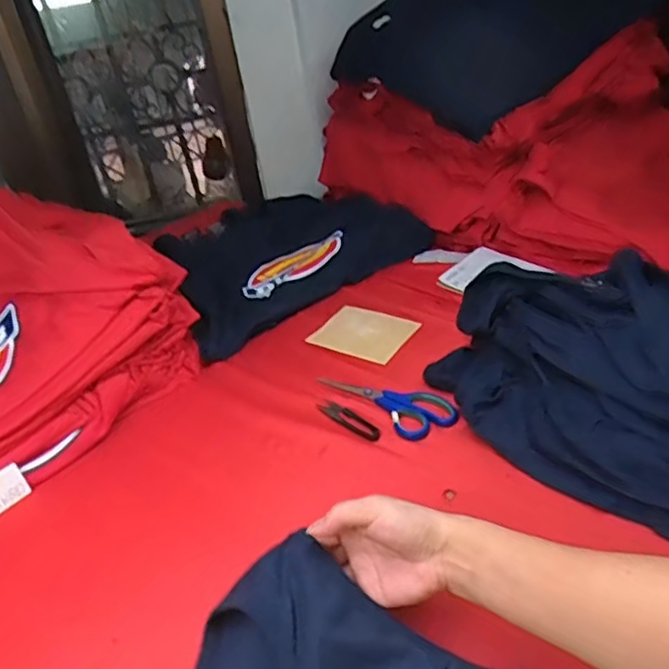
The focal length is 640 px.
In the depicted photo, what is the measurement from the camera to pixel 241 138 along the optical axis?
1424 mm

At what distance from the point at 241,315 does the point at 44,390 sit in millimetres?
305

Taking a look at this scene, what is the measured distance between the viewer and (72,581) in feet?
1.98

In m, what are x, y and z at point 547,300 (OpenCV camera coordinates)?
(0.232, -0.037, 0.696)

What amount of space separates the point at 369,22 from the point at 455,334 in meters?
0.62

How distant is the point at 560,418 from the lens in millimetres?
633

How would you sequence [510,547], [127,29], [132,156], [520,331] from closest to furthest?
[510,547]
[520,331]
[127,29]
[132,156]

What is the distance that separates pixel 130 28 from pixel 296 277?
81.5 centimetres

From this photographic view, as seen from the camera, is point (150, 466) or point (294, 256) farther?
point (294, 256)

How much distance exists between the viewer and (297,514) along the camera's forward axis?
0.63 m

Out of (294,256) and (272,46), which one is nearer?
(294,256)

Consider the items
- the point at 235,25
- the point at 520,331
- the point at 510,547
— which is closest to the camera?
the point at 510,547

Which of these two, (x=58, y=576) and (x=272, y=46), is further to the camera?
(x=272, y=46)

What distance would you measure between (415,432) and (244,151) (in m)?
0.96

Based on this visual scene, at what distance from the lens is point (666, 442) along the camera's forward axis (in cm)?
56.7

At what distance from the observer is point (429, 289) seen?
0.97m

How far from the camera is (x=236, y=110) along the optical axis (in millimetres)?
1389

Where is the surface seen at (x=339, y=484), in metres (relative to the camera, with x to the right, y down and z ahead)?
(0.005, 0.154, 0.657)

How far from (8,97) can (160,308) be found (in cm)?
86.0

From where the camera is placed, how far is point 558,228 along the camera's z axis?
0.94 meters

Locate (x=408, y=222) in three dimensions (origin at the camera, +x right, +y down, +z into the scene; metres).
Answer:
(0.136, -0.204, 1.166)

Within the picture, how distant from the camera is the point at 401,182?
1125 mm

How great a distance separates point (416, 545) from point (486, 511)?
0.17 metres
